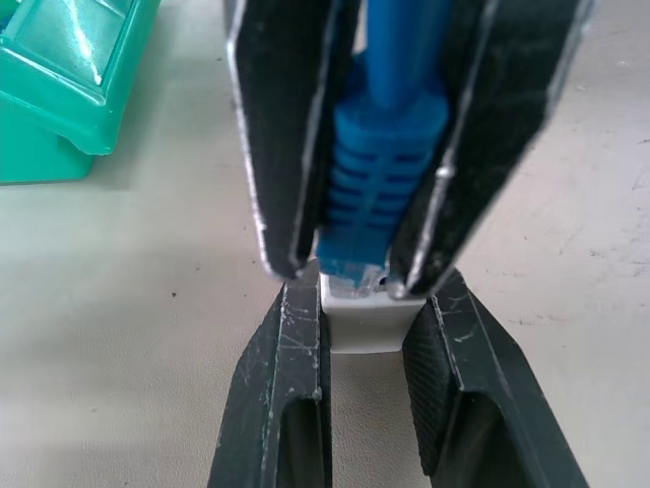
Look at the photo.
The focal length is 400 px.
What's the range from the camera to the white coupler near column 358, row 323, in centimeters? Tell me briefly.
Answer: Roughly 7.4 centimetres from the viewpoint.
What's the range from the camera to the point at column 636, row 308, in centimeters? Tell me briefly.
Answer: Roughly 9.4 centimetres from the viewpoint.
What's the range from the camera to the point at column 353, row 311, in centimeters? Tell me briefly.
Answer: Roughly 7.0 centimetres from the viewpoint.
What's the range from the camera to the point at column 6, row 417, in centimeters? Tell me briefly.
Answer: Roughly 9.8 centimetres from the viewpoint.
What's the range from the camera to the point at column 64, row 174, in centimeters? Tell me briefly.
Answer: Roughly 13.0 centimetres from the viewpoint.
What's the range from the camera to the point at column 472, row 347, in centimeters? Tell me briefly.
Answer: Roughly 6.2 centimetres from the viewpoint.
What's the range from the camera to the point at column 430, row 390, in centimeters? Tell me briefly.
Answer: Roughly 6.5 centimetres.
